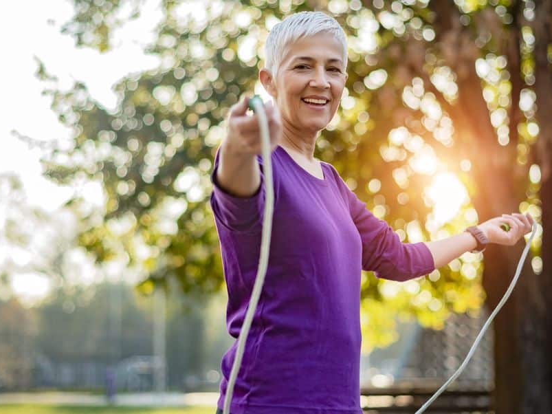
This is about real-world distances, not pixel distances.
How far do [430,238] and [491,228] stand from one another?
9898 mm

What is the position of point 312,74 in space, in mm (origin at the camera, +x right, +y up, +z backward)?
(73, 264, -1937)

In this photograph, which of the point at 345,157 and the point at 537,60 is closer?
the point at 537,60

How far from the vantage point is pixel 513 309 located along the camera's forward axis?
9896 mm

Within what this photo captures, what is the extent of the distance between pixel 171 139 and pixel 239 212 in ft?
32.4

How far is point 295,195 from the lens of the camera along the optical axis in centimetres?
179

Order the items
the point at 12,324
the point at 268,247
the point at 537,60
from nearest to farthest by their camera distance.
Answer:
1. the point at 268,247
2. the point at 537,60
3. the point at 12,324

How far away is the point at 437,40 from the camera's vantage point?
30.3 feet

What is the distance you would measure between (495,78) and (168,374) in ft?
168

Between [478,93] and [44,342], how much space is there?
55922 millimetres

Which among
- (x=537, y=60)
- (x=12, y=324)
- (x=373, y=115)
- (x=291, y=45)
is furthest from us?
(x=12, y=324)

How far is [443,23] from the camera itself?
9100mm

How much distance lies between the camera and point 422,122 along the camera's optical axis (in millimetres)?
11154

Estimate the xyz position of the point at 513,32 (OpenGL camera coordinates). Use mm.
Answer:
(2325, 1704, -9498)

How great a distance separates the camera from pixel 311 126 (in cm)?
197

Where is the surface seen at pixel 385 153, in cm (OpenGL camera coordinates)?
(134, 66, -1187)

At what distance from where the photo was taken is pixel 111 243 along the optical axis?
1342 cm

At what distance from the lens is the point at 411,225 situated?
11967mm

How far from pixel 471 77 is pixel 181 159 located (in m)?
3.42

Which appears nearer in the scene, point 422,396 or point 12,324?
point 422,396

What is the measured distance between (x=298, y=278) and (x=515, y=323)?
8425 mm

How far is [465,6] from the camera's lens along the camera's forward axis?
1222 centimetres

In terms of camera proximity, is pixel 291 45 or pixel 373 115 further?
pixel 373 115
